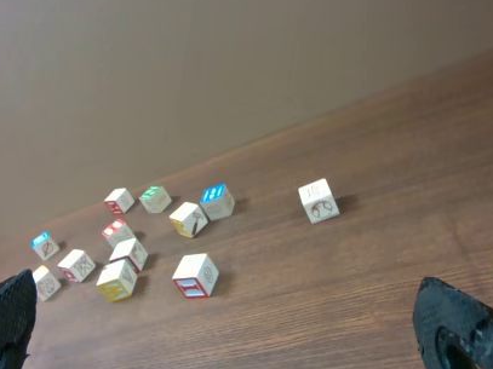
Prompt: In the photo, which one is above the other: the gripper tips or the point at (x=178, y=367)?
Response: In the photo, the gripper tips are above the point at (x=178, y=367).

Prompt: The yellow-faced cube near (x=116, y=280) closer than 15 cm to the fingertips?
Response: No

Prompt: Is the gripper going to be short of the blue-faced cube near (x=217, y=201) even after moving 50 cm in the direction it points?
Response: No

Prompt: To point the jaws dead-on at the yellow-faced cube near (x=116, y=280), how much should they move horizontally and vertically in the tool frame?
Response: The sideways and vertical offset from the gripper's axis to the yellow-faced cube near (x=116, y=280) is 11.9 cm to the left and 23.1 cm down.

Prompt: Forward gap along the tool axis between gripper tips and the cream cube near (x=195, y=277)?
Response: The approach-axis offset between the TCP and the cream cube near (x=195, y=277) is 21.1 cm.

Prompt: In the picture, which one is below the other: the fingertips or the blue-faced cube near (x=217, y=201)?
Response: The fingertips appear below the blue-faced cube near (x=217, y=201) in the picture.

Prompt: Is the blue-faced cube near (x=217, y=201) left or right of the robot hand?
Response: For alignment with the blue-faced cube near (x=217, y=201), the direction of travel is left.

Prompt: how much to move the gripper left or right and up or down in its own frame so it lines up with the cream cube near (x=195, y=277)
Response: The sideways and vertical offset from the gripper's axis to the cream cube near (x=195, y=277) is 2.9 cm to the left and 18.7 cm down.

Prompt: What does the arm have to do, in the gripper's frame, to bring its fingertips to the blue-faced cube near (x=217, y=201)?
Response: In gripper coordinates, the offset from the fingertips to the blue-faced cube near (x=217, y=201) is 1.2 cm to the left, 18.0 cm down and 33.4 cm forward.

